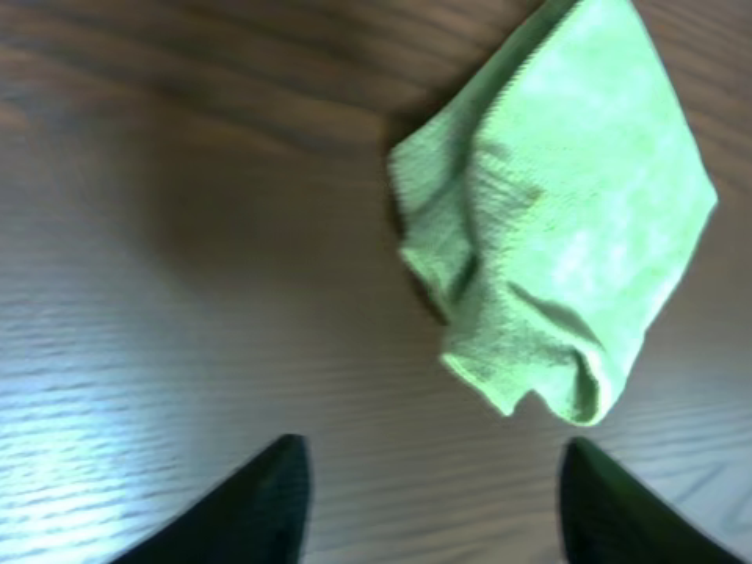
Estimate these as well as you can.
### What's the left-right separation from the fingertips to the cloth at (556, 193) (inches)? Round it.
2in right

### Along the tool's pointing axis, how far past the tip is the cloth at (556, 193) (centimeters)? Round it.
roughly 11cm

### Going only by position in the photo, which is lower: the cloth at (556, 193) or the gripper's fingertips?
the gripper's fingertips

